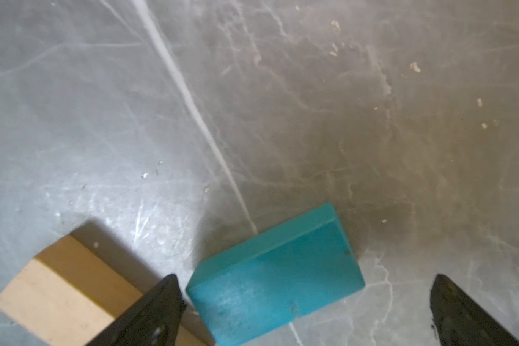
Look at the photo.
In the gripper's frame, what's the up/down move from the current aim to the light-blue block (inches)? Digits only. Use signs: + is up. 0.3
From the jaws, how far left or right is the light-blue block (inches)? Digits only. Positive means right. -0.1
